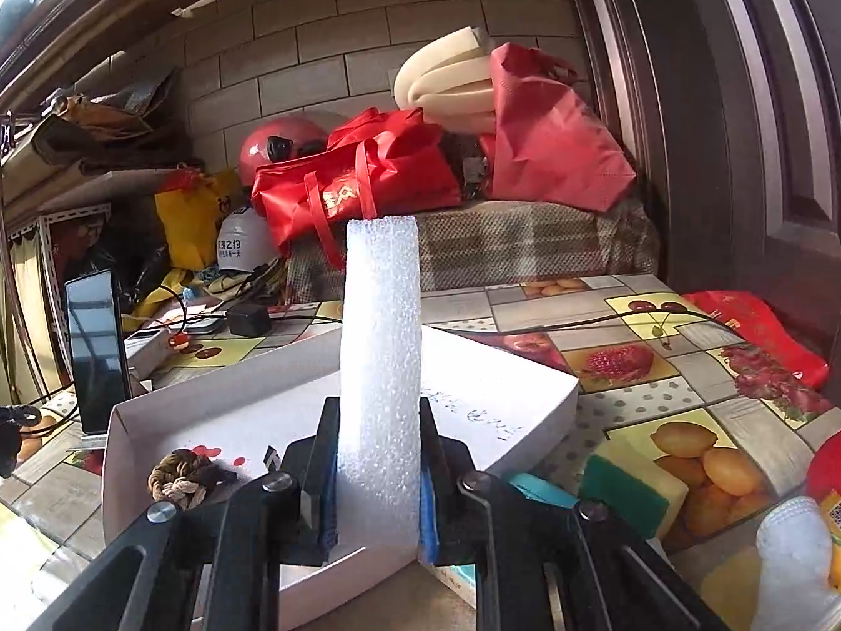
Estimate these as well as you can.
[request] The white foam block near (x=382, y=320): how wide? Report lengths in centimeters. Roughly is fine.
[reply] 2 centimeters
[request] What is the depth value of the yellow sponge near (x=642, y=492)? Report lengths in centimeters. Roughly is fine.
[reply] 14 centimeters
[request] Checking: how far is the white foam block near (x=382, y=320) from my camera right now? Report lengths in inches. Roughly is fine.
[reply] 4 inches
